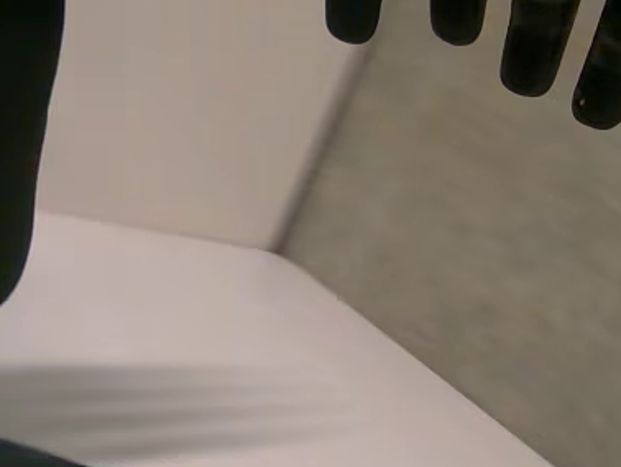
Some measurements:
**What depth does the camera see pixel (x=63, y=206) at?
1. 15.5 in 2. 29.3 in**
2

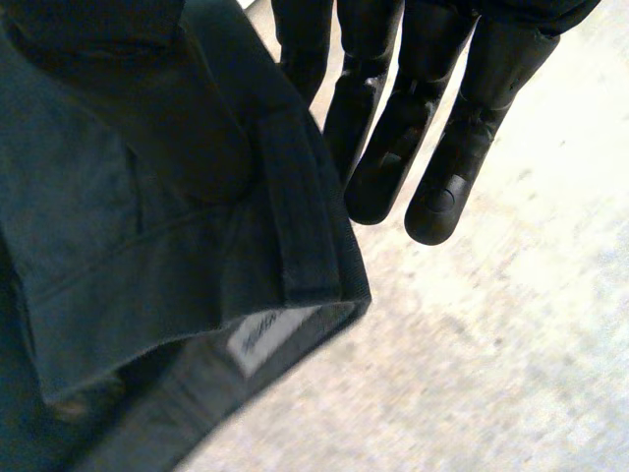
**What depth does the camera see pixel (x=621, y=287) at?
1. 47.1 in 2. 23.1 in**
2

